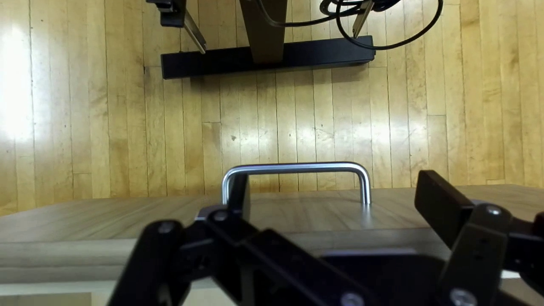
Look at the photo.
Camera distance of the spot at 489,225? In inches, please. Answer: 4.3 in.
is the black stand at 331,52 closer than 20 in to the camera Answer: No.
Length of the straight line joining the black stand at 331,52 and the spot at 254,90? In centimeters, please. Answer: 24.3 cm.
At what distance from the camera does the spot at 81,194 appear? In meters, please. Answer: 0.929 m.
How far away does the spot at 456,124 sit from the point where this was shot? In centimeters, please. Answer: 92.9 cm.
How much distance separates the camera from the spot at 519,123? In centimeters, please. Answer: 93.5 cm.
